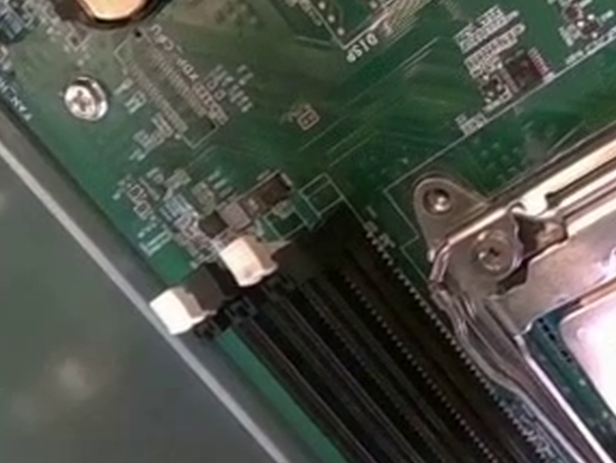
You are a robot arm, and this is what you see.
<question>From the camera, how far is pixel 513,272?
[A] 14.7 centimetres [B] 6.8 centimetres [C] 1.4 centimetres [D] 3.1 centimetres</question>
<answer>[A]</answer>
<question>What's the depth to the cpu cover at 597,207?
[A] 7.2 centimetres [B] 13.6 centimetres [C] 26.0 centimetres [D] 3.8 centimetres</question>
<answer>[B]</answer>
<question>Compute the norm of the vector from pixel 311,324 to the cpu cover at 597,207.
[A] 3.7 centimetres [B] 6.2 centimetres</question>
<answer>[B]</answer>
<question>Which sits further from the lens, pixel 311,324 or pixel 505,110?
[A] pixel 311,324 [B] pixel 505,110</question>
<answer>[A]</answer>
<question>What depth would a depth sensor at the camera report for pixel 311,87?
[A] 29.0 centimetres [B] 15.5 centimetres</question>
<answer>[B]</answer>
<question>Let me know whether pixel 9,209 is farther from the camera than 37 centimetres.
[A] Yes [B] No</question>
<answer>[B]</answer>
